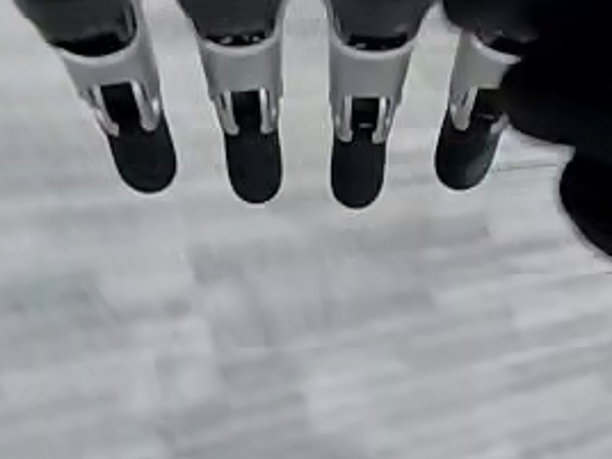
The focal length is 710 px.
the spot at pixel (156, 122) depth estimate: 16.8 cm
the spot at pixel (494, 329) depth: 76.3 cm
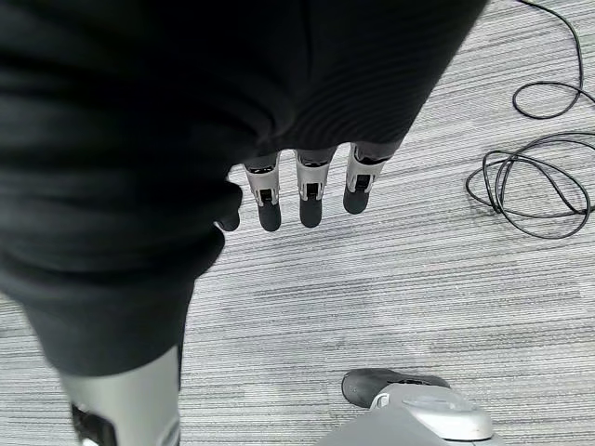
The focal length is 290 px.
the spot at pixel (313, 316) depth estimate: 59.1 cm
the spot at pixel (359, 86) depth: 7.2 cm
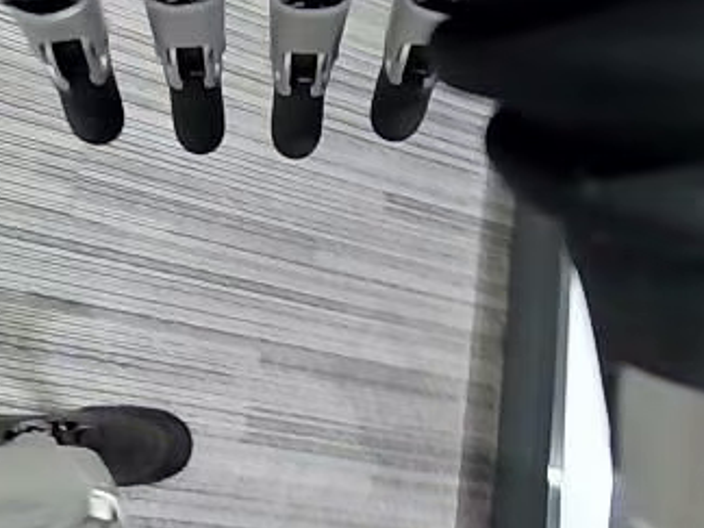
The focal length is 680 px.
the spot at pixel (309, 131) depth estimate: 18.3 cm
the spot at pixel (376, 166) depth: 72.9 cm
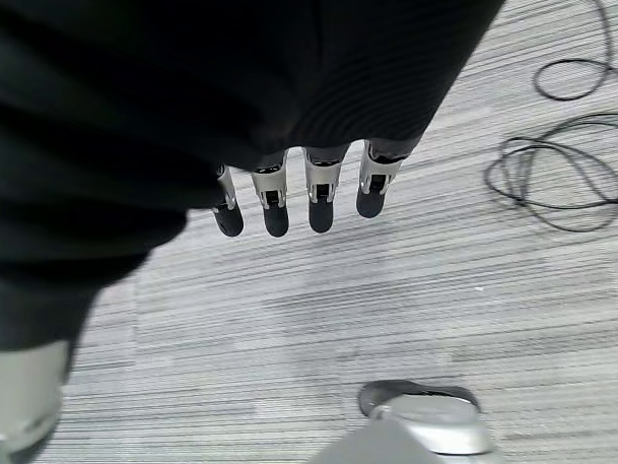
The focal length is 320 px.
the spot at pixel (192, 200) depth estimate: 8.2 cm
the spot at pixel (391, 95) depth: 7.4 cm
